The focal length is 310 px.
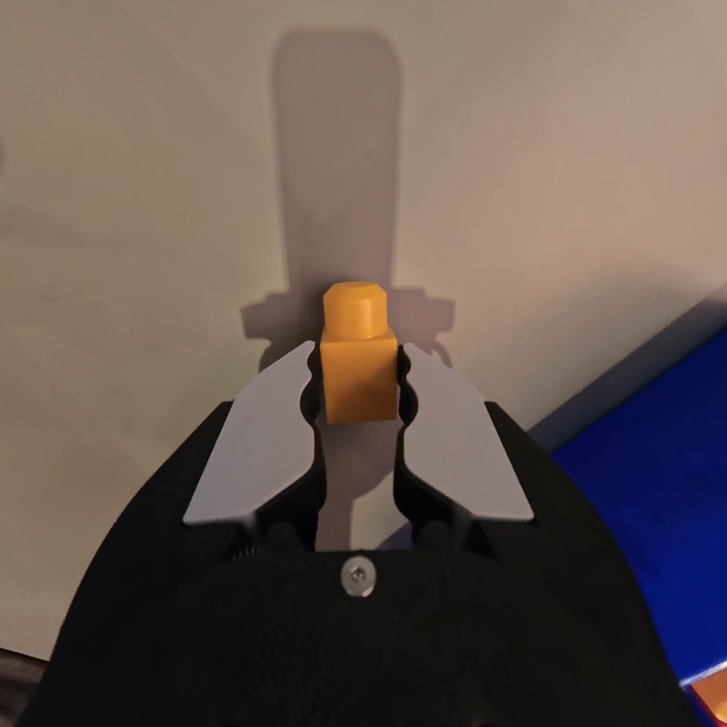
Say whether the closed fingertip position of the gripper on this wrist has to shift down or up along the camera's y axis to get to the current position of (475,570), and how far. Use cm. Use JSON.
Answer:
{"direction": "down", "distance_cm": 4.1}

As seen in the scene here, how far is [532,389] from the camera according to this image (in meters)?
0.172

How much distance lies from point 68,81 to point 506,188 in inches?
6.72

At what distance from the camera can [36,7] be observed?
10.1 cm

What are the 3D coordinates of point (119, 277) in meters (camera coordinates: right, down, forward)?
(-0.108, -0.038, 0.135)

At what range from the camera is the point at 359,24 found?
0.356 feet

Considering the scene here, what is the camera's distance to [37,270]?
0.132m

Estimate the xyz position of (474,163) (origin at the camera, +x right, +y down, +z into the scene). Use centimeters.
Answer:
(4.6, -8.4, 12.7)

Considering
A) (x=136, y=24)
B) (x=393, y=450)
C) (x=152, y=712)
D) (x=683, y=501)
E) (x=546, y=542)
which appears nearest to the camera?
(x=152, y=712)

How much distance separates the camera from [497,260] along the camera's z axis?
5.65 inches

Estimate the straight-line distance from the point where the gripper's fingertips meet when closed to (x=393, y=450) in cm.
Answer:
7.2

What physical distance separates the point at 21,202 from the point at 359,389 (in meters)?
0.155

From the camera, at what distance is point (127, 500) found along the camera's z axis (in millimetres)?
184

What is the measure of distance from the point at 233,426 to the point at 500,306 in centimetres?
13.3

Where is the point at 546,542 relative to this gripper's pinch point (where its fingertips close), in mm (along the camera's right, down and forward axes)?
(37, 41, -87)

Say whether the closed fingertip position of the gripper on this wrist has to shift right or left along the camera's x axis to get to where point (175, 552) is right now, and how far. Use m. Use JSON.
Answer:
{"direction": "left", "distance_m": 0.034}

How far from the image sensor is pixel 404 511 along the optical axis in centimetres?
7.7

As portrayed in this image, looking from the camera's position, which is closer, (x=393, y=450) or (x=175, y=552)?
(x=175, y=552)

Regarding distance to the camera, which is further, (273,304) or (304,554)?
(273,304)

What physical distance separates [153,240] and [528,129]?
163 mm

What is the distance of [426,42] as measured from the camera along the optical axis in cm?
11.2

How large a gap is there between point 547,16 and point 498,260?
0.084m

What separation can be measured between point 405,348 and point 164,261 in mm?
112

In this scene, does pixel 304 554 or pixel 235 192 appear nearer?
pixel 304 554

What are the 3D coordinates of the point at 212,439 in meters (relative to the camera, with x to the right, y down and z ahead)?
(-0.040, 0.020, 0.081)

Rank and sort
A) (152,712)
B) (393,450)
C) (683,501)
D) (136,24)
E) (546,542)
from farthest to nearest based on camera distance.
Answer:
(393,450), (683,501), (136,24), (546,542), (152,712)

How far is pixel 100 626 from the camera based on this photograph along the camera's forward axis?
0.156ft
